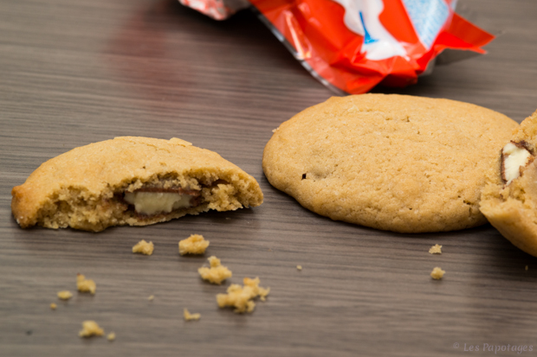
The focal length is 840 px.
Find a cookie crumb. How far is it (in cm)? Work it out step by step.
Location: (242, 296)
Edges: (217, 304), (268, 287)
Apparent span = √((268 - 217)² + (304 - 287)²) = 54 px
True span ≈ 1.4 cm
Depth = focal length × true span / apparent span = 840 × 1.4 / 54 = 21.8 cm
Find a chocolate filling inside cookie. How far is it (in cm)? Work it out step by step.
Location: (164, 199)
Edges: (118, 197), (227, 182)
Apparent span = √((227 - 118)² + (197 - 182)²) = 110 px
True span ≈ 3.2 cm
Depth = focal length × true span / apparent span = 840 × 3.2 / 110 = 24.4 cm
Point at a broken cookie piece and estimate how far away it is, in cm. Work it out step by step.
Location: (131, 185)
Edges: (13, 194), (254, 178)
Apparent span = √((254 - 13)² + (194 - 178)²) = 242 px
True span ≈ 7.1 cm
Depth = focal length × true span / apparent span = 840 × 7.1 / 242 = 24.6 cm
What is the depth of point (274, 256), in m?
0.242
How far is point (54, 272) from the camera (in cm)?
22.9
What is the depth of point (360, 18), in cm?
32.1
